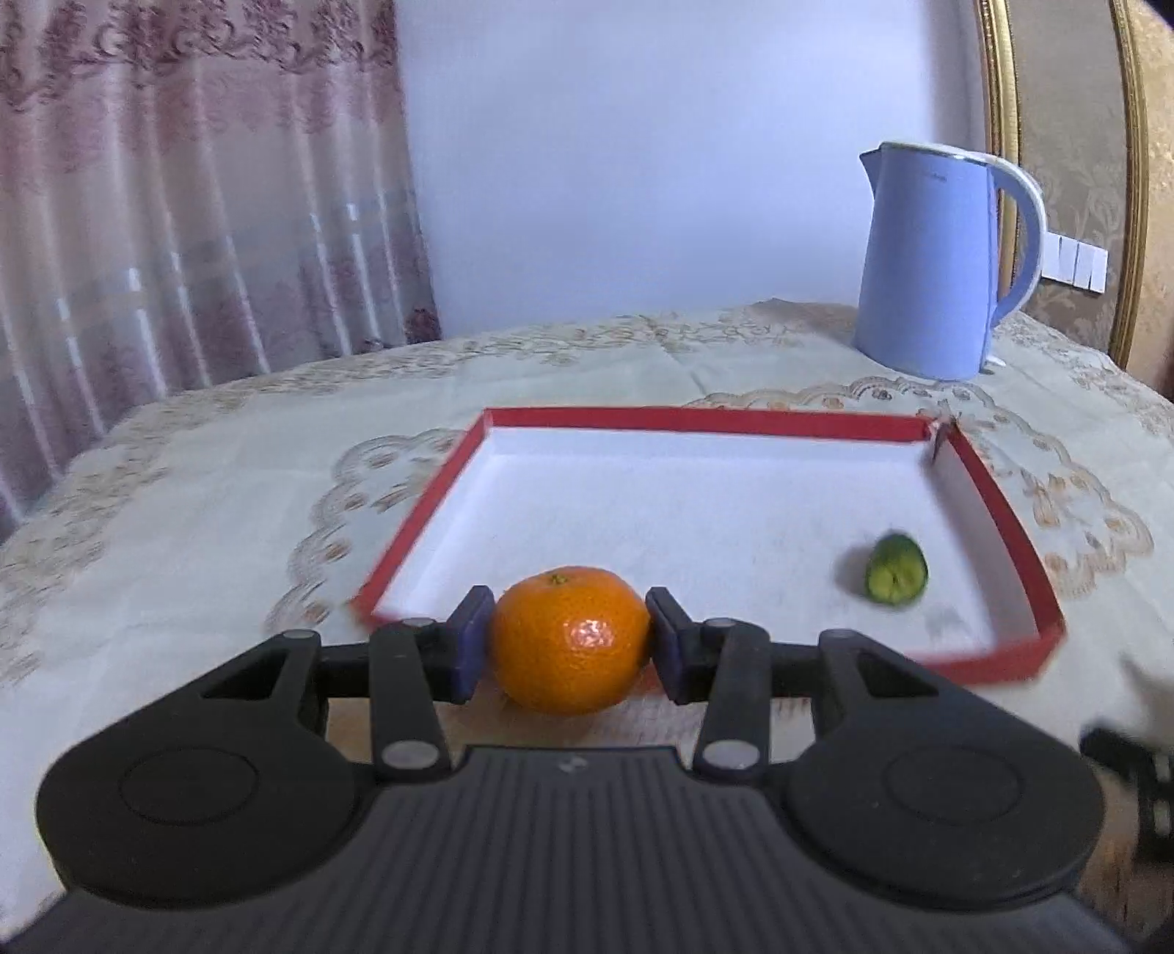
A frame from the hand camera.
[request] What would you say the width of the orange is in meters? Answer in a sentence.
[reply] A gripper closing on the orange needs an opening of about 0.038 m.
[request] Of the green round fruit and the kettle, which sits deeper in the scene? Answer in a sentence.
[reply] Ranking the green round fruit and the kettle by depth, the farther comes out as the kettle.
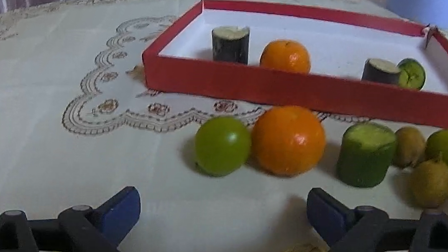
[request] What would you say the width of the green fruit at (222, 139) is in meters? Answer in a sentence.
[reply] A gripper closing on the green fruit at (222, 139) needs an opening of about 0.030 m.
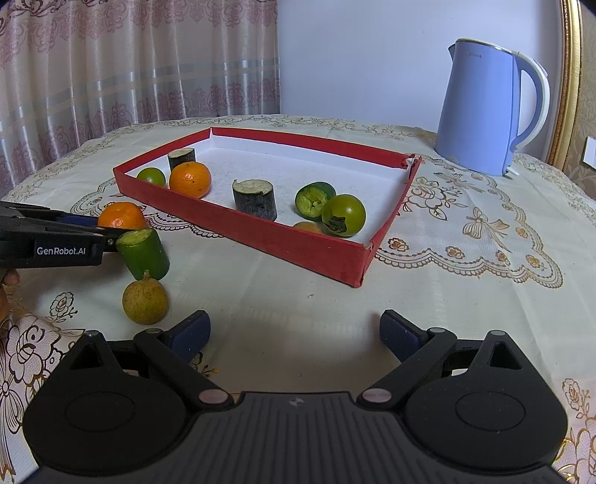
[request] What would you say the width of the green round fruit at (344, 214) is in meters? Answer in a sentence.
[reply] A gripper closing on the green round fruit at (344, 214) needs an opening of about 0.032 m.
